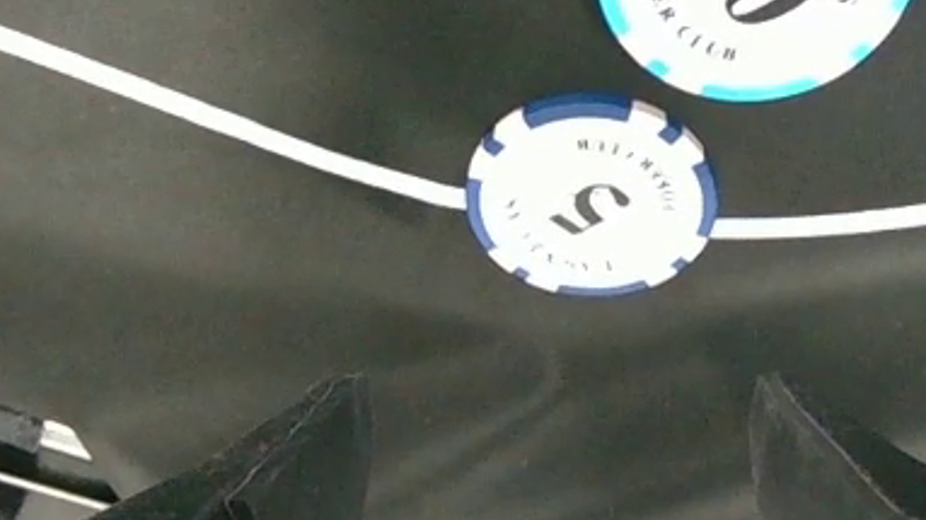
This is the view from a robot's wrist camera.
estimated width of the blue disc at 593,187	1.6 inches
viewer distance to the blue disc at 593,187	6.5 inches
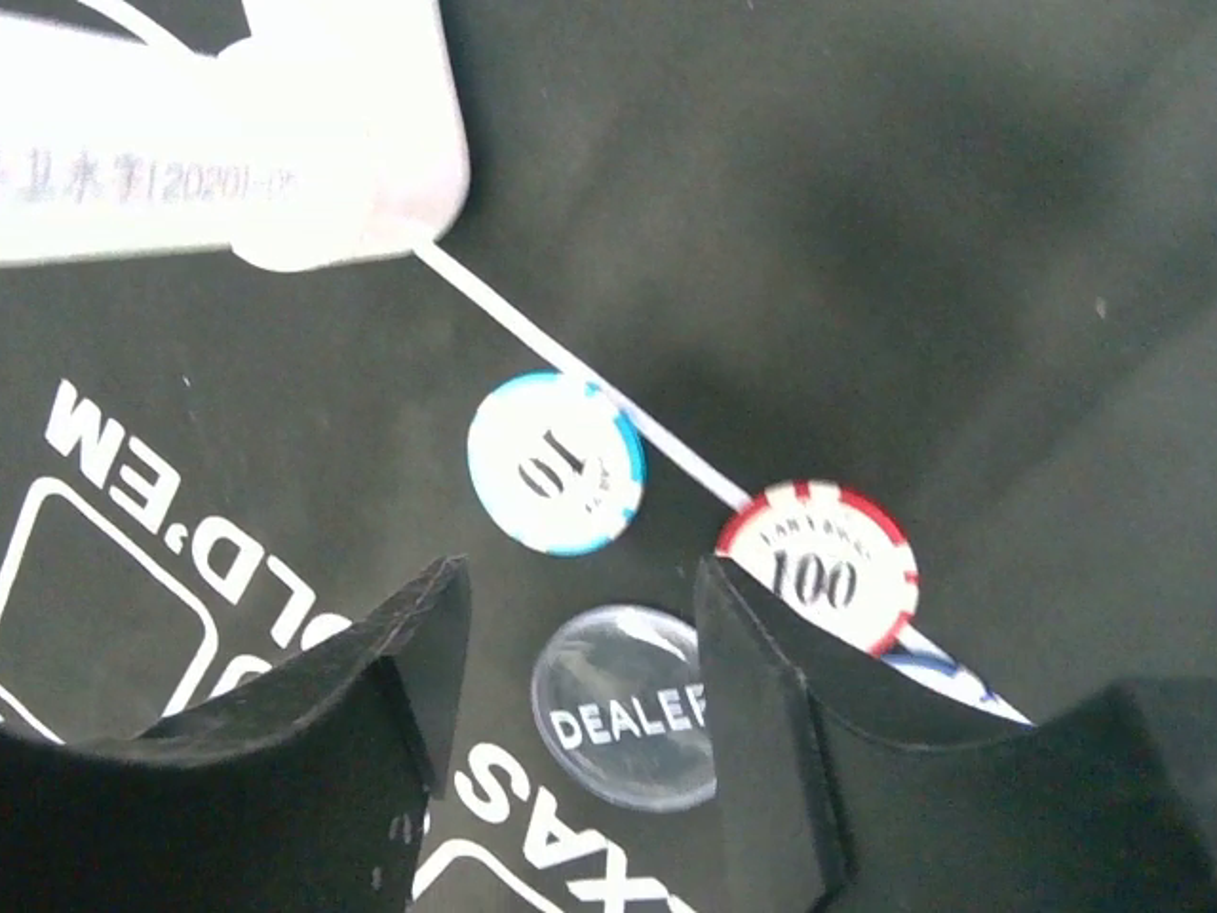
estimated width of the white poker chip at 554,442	1.6 inches
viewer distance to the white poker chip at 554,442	7.1 inches
